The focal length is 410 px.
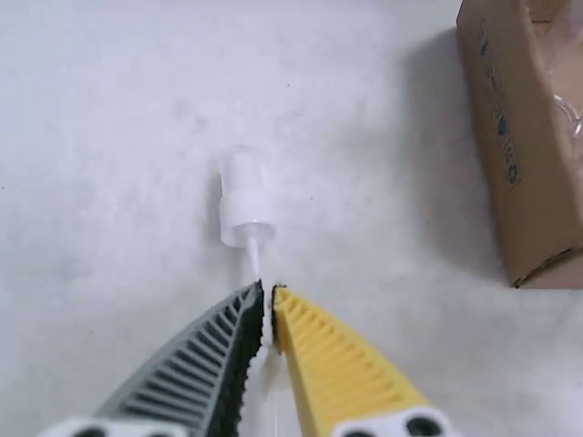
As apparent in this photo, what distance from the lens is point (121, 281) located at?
0.562ft

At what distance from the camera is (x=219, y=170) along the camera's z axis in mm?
188

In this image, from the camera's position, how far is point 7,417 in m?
0.15

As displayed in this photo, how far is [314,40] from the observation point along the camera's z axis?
22.3 cm

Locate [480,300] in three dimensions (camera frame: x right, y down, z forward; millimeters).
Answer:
(75, 33, 165)

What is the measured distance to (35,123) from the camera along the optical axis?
20.5cm

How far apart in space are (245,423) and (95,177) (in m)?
0.13

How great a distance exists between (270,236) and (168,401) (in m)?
0.10

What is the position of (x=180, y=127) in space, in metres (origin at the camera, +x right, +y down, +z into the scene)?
(-0.055, -0.046, 0.203)

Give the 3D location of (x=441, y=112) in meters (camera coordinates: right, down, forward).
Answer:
(0.073, -0.053, 0.202)

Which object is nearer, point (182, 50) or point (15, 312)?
point (15, 312)

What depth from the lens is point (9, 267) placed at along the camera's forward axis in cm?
17.4

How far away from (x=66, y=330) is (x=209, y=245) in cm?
6.5

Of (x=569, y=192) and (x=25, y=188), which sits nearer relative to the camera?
(x=569, y=192)

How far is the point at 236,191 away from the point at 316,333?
0.08m

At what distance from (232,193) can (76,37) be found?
0.471 ft

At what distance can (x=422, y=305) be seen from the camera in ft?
0.54

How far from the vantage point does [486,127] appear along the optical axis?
7.31 inches

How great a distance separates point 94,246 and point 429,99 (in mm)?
172

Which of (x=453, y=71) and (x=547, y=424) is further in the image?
(x=453, y=71)

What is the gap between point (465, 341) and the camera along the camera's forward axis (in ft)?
0.52
